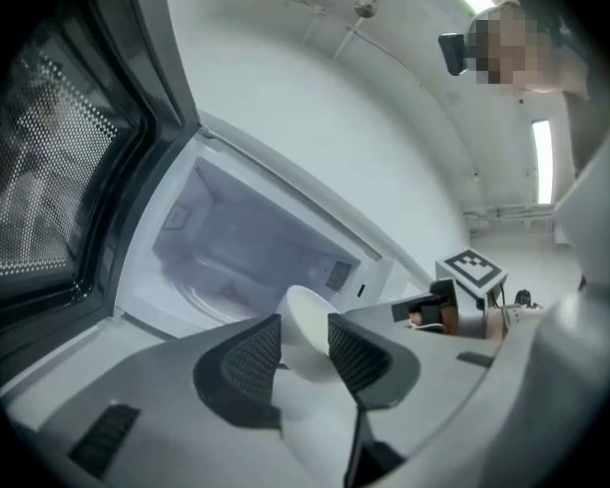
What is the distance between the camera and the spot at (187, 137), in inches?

4.2

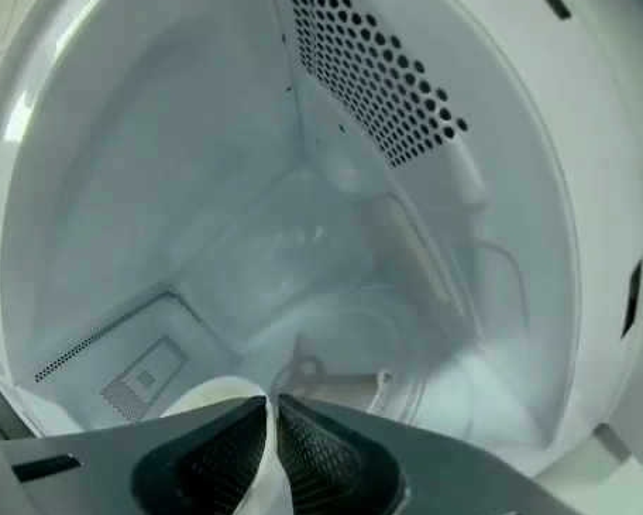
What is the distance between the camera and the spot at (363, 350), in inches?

6.5

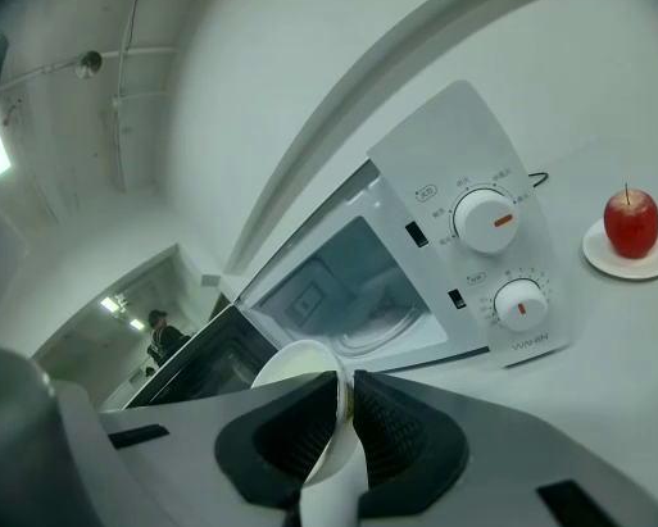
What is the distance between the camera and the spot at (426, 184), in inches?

4.4

